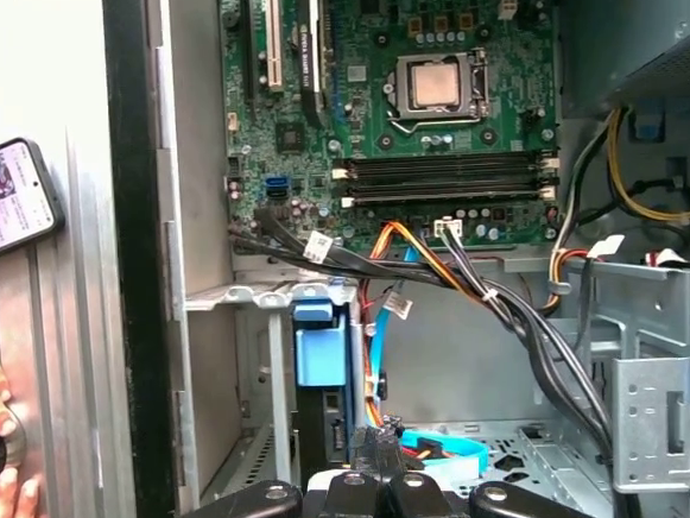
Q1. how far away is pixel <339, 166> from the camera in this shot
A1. 33.5 cm

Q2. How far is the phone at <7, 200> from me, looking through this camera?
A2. 37.1 cm

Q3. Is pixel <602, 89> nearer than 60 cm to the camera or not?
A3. Yes

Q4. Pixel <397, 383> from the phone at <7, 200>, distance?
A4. 34.4 cm

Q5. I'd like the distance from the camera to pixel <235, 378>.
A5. 36.3 cm

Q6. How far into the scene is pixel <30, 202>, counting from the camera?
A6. 36.9 cm

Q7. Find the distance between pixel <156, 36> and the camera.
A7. 20.2 cm

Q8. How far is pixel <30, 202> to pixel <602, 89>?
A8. 42.2 cm

